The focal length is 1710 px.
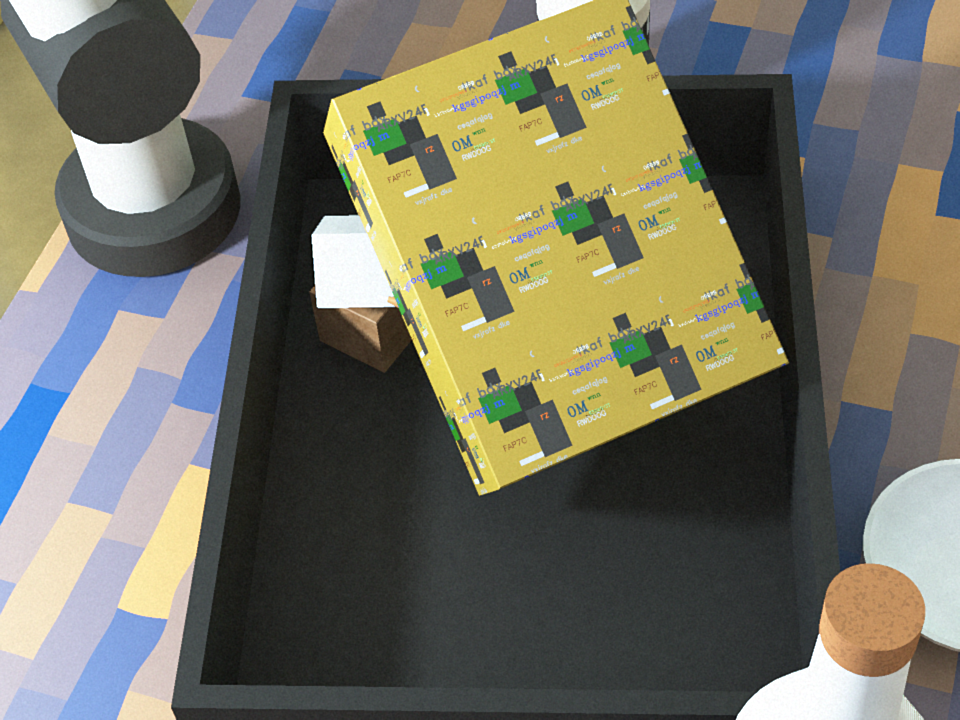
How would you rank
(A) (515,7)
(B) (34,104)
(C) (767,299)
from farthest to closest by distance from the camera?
(B) (34,104)
(A) (515,7)
(C) (767,299)

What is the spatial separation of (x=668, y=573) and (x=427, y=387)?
17.5cm

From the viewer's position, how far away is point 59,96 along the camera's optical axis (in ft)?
2.915

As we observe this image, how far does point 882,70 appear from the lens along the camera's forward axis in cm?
108.4

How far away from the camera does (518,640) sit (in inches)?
33.49

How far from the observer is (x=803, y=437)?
2.716 feet

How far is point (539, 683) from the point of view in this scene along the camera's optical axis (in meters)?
0.836

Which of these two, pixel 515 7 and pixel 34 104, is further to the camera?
pixel 34 104

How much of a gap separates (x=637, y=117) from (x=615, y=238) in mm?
62

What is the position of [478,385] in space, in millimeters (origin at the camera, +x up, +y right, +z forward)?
(-12, -1, 808)

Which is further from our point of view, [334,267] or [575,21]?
[334,267]

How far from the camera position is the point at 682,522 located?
34.91 inches

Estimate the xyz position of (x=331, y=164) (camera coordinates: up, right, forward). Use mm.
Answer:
(119, -90, 1040)

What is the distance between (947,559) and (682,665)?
0.148 meters

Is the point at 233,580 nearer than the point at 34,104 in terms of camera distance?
Yes

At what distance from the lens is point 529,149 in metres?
0.826

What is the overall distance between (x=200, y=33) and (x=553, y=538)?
462 mm

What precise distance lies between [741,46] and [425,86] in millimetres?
351

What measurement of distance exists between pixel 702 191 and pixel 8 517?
1.332 ft

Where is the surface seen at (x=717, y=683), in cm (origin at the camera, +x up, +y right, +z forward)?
(-15.7, 11.5, 83.0)

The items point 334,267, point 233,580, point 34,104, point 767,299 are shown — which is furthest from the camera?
point 34,104

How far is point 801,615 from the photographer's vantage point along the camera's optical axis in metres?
0.837

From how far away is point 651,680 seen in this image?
833 millimetres
